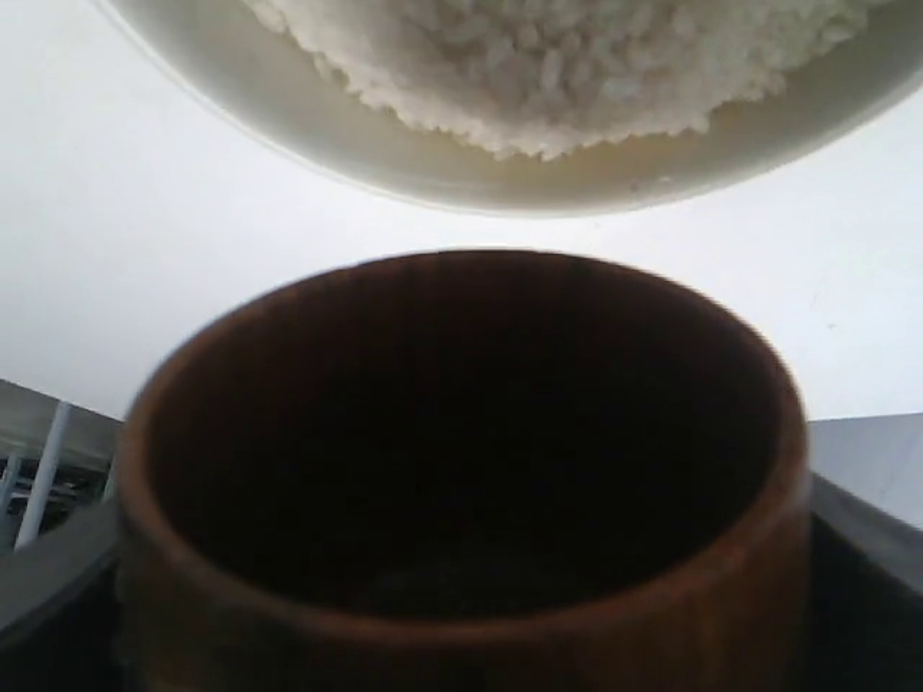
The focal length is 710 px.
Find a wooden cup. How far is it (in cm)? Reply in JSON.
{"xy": [433, 648], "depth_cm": 5.5}
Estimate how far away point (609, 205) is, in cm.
13.6
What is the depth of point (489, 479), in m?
0.122
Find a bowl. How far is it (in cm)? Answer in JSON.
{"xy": [359, 143], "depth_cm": 13.7}
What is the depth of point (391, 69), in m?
0.134
